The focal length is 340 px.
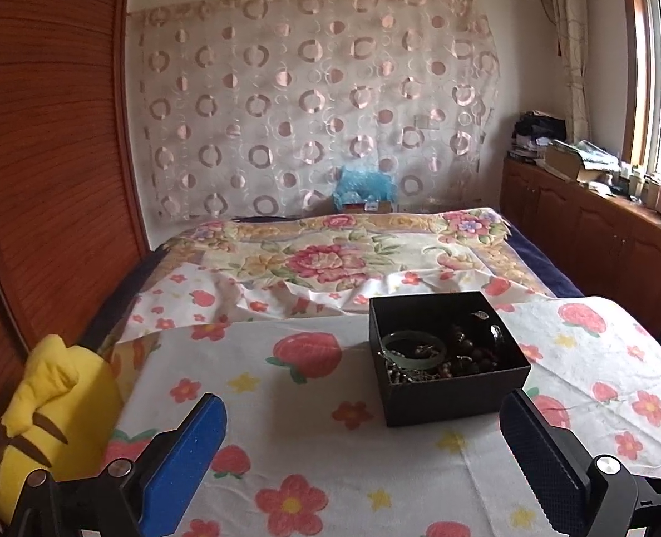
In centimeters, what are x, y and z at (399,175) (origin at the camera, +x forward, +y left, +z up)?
(210.9, -42.9, 60.3)

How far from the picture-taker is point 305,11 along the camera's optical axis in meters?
1.613

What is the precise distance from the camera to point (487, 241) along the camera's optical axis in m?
1.277

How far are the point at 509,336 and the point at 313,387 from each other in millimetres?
195

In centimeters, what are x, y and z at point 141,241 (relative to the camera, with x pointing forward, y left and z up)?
(121.0, 75.3, 12.1)

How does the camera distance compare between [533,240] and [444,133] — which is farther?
[444,133]

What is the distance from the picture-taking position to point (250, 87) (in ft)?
5.910

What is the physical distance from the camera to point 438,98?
1.869m

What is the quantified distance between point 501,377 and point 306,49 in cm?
204.9

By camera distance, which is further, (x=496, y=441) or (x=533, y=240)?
(x=533, y=240)

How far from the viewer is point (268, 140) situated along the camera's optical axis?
6.423 ft

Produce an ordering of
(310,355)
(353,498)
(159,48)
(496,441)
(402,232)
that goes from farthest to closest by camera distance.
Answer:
(159,48), (402,232), (310,355), (496,441), (353,498)

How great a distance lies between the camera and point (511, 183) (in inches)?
79.57

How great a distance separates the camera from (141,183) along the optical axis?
198.5 centimetres

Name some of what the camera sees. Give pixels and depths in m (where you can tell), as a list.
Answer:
- flowered sheet [420, 482]: 0.219 m
- yellow plush [48, 421]
- black box [454, 399]: 0.255 m
- bed [343, 521]: 0.196 m

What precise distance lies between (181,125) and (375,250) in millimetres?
1513

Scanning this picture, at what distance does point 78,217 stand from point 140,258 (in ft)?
1.330

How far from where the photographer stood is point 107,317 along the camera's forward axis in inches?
32.15
